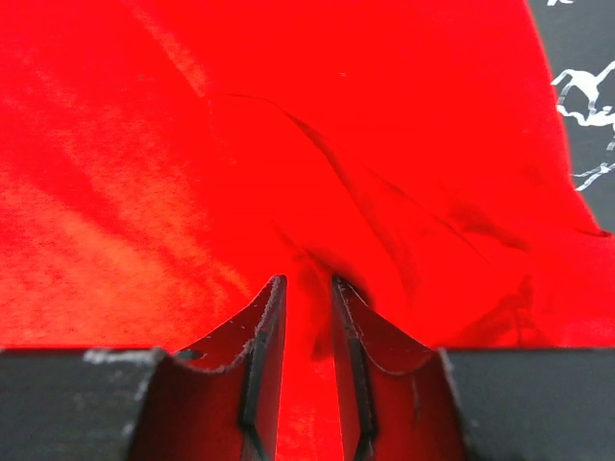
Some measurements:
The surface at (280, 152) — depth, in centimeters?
14.7
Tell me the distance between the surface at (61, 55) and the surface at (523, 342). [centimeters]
22.3
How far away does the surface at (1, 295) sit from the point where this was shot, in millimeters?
150
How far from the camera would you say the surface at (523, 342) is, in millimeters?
180
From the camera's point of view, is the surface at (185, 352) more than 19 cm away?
No
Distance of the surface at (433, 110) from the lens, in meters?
0.150
